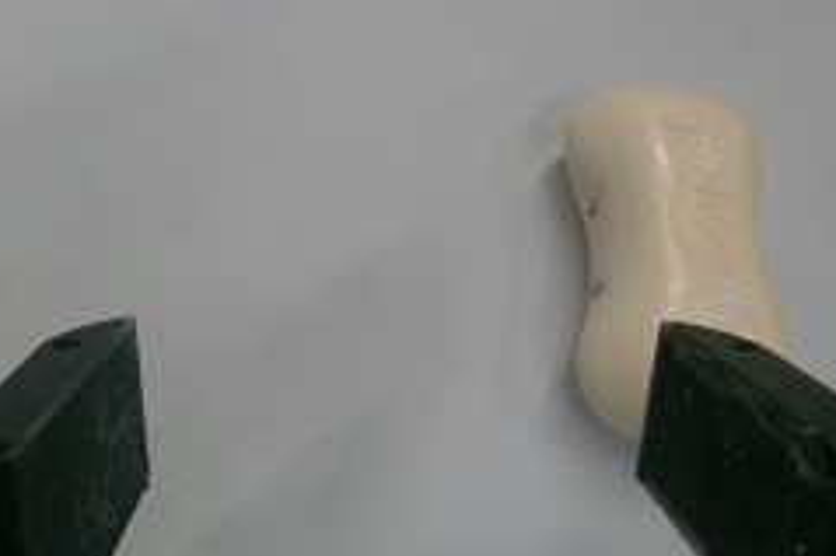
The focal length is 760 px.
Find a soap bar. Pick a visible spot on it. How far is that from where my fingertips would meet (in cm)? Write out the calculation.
Where the fingertips would meet: pixel (380, 355), depth ≈ 10.8 cm
Soap bar: pixel (662, 141), depth ≈ 17.9 cm
Ahead = object depth − fingertip depth = 17.9 − 10.8 = 7.1 cm
Right of the fingertips ≈ 7.0 cm
Down from the fingertips ≈ -5.4 cm
Total distance = √(ahead² + right² + down²) = √(7.1² + 7.0² + (-5.4)²) = 11.3 cm
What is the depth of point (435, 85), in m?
0.21
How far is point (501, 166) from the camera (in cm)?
20.6
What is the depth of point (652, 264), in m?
0.17
